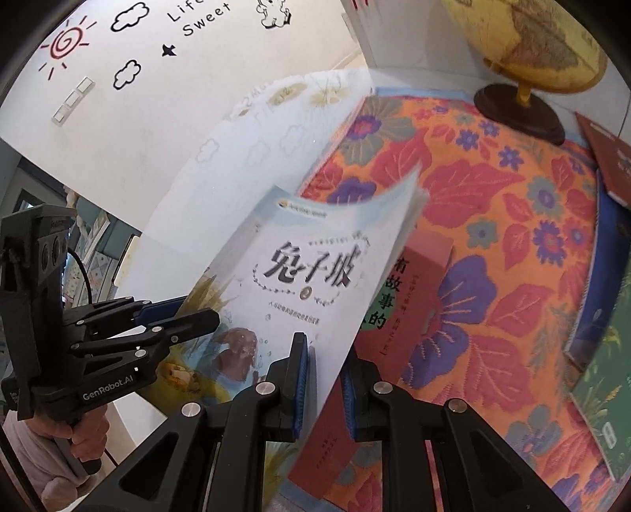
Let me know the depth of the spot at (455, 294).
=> 15.2 cm, roughly.
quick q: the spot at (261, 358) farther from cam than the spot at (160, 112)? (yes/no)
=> no
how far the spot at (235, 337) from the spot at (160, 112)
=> About 131.7 cm.
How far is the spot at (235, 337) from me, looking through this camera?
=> Looks like 16.2 cm.
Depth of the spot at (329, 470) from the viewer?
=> 13.7 cm or so.
